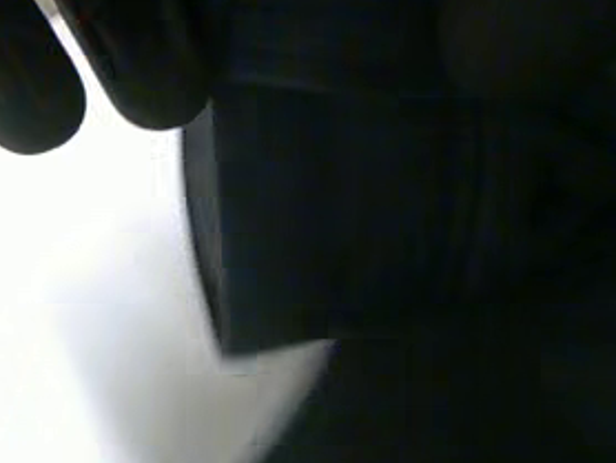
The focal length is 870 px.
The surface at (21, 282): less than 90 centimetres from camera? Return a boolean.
true
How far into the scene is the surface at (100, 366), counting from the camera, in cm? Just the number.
32.8
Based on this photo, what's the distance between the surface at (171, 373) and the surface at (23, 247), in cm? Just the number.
11.5
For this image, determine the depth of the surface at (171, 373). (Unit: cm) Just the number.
31.8
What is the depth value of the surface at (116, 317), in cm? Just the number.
34.1
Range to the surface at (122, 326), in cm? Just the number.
33.8
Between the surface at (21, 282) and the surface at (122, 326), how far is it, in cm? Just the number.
6.5
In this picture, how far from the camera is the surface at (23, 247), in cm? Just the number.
38.9
